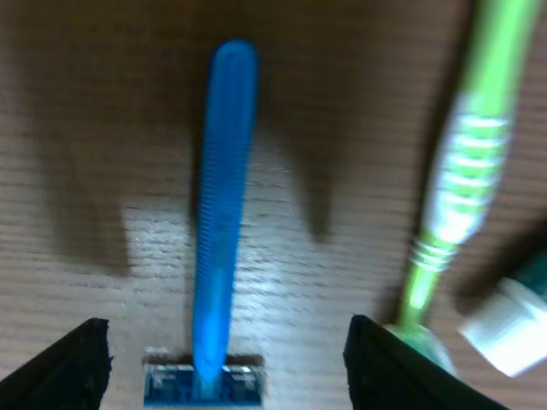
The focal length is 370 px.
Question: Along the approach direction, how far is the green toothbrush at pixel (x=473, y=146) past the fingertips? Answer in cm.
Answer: 2.0 cm

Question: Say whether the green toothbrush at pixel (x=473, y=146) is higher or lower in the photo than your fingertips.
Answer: higher

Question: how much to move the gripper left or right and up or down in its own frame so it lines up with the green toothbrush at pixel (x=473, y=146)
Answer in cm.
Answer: right by 6.6 cm, up by 4.5 cm

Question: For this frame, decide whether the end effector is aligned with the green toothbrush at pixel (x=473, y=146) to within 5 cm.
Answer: nope

